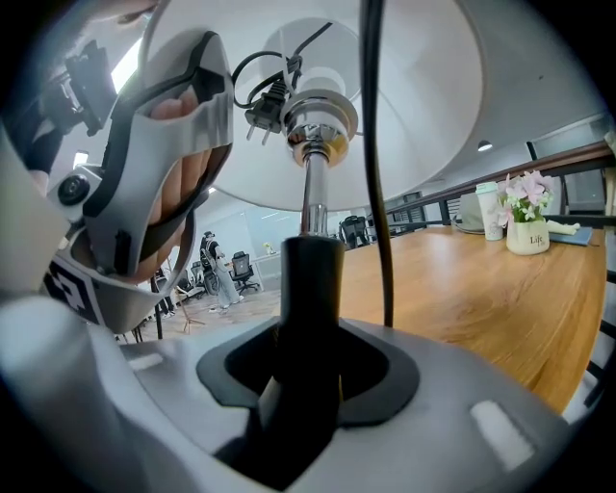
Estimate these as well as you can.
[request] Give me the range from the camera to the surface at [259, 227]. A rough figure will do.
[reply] around 388 centimeters
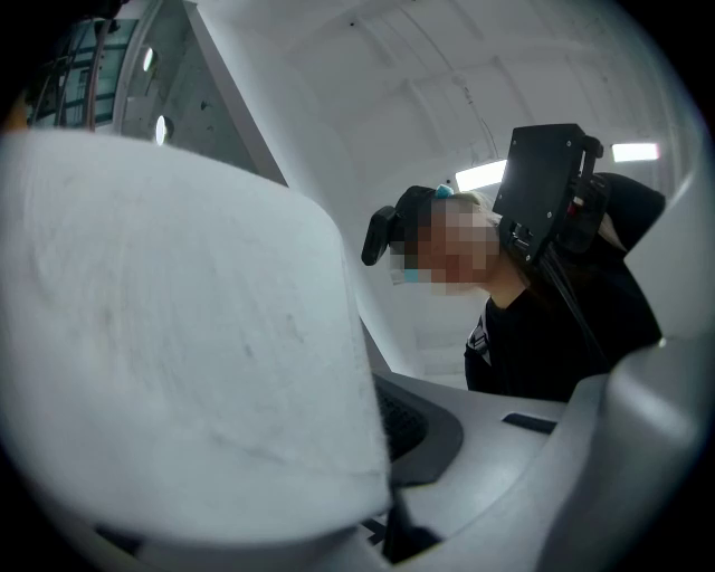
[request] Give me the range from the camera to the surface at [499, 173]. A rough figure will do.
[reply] around 104 centimeters
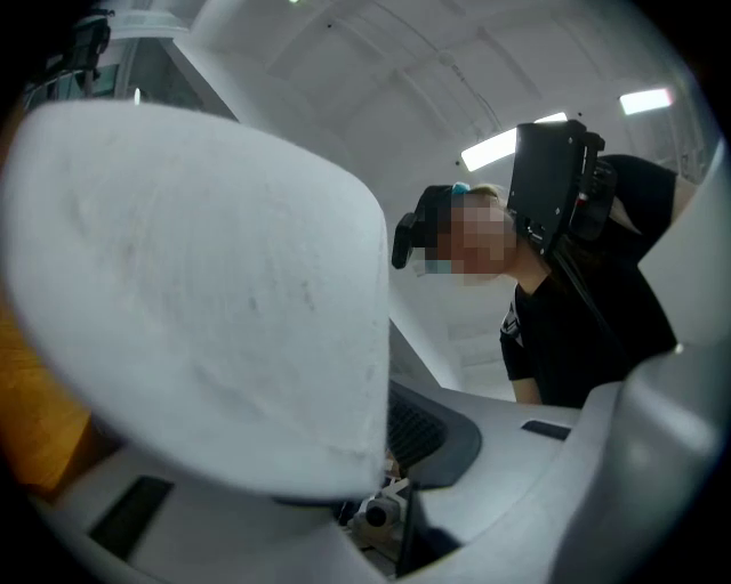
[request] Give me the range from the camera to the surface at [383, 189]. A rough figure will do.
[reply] around 222 centimeters
